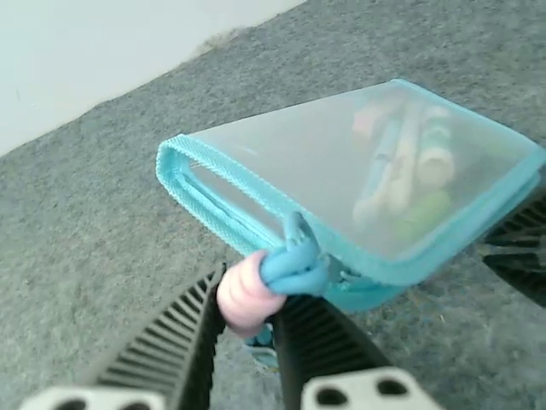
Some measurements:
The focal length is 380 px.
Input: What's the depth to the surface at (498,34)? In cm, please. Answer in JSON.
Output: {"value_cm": 28.3}
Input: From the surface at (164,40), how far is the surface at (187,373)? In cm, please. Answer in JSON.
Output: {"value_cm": 40.0}
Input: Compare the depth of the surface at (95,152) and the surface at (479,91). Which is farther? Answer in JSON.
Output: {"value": "surface at (95,152)"}
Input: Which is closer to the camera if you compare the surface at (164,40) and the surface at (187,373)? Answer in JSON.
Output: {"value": "surface at (187,373)"}
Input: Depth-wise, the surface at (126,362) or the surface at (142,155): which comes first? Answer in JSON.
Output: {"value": "surface at (126,362)"}
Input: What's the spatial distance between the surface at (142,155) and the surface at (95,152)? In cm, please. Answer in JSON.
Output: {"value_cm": 5.7}
